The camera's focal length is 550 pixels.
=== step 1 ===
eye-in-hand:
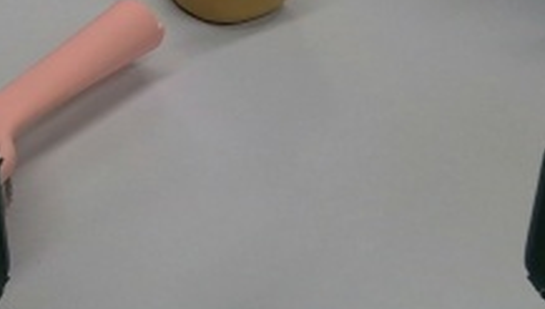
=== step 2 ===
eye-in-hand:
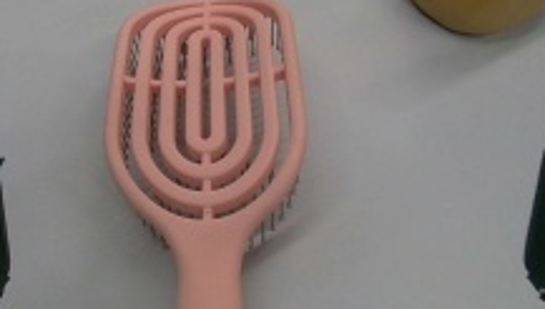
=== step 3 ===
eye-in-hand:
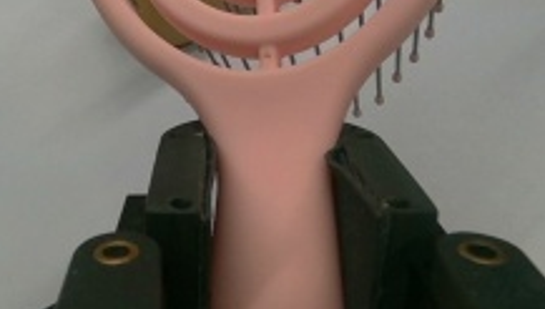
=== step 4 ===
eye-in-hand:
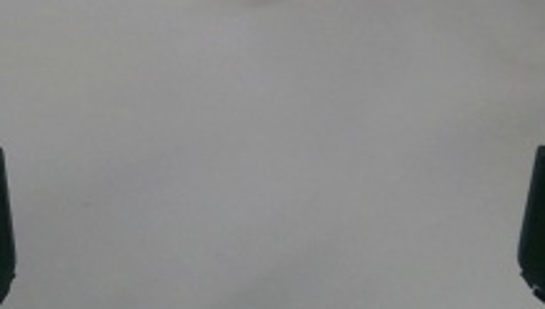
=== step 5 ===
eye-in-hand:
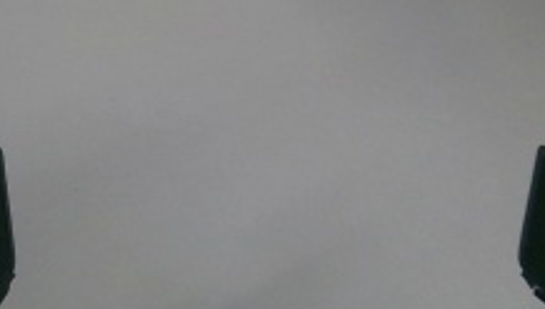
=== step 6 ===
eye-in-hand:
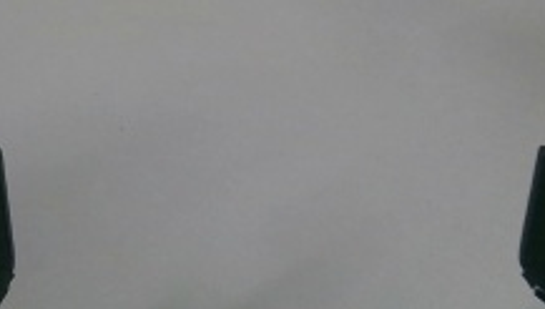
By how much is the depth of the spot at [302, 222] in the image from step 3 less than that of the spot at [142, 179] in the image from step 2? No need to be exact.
125 mm
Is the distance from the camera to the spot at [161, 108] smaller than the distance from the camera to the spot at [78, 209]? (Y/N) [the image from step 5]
N
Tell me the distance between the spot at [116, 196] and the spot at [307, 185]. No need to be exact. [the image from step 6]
59 mm
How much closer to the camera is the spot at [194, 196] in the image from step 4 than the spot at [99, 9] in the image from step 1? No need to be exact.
131 mm
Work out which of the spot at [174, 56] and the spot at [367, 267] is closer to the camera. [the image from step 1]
The spot at [367, 267]
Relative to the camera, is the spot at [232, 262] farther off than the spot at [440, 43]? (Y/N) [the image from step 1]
N
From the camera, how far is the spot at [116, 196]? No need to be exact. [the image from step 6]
157 mm
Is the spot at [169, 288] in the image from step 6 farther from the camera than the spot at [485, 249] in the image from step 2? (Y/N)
N
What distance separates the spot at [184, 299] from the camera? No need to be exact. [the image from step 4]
166 mm
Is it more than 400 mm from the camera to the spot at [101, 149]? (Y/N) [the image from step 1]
N
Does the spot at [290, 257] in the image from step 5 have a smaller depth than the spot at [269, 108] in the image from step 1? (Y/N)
Y
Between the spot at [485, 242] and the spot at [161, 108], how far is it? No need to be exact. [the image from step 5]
113 mm
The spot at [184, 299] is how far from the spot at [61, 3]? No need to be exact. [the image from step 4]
175 mm
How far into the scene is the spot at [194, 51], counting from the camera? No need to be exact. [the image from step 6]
208 mm
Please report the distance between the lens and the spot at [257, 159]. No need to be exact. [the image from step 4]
213 mm
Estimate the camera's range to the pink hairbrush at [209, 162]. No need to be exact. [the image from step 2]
190 mm
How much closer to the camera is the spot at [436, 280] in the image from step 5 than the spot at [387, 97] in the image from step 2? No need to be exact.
94 mm
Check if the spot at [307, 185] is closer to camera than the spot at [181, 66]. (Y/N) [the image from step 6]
Y
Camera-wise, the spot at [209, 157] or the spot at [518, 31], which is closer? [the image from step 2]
The spot at [209, 157]
